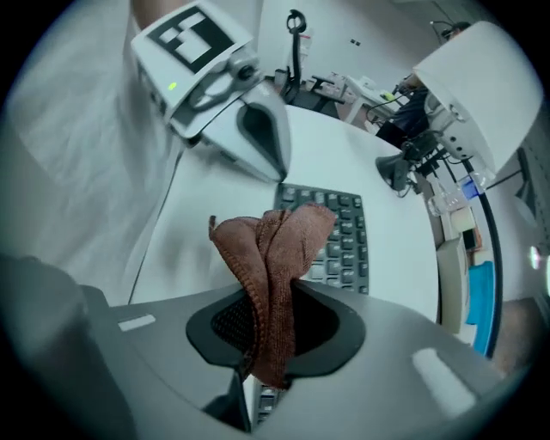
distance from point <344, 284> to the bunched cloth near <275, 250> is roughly 0.089 m
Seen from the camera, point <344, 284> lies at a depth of 0.124 m.
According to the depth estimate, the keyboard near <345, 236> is 0.142 m from the camera.
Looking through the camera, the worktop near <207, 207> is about 0.153 m away.
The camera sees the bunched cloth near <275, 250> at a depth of 0.107 m.
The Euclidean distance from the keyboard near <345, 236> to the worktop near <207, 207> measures 0.173 m.
